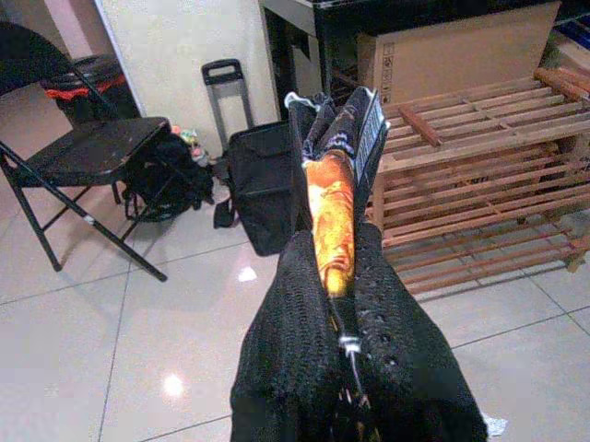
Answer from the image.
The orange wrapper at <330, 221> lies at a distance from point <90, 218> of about 113 cm.
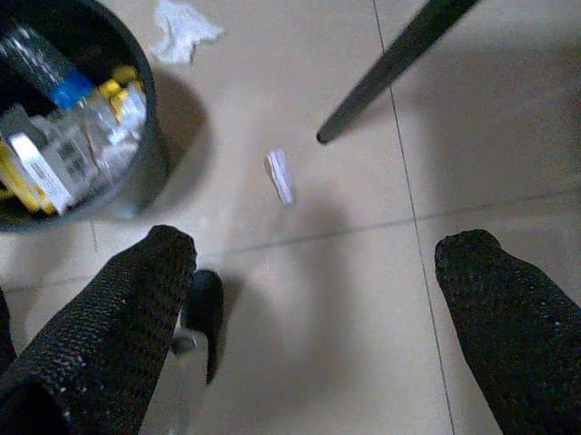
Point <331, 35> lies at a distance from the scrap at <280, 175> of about 27 cm.
